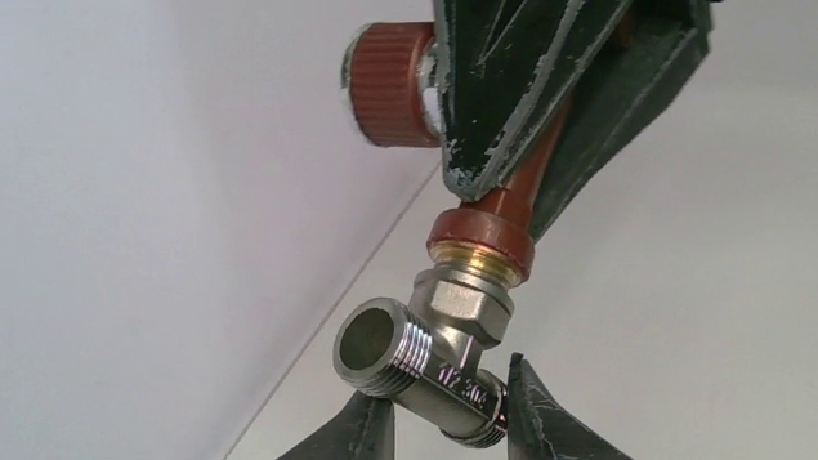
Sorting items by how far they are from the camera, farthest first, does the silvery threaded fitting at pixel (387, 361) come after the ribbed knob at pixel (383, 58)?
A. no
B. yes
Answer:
B
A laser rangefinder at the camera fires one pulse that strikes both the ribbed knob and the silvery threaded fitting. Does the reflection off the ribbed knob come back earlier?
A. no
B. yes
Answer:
A
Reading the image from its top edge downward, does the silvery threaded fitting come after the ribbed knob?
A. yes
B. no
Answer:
A
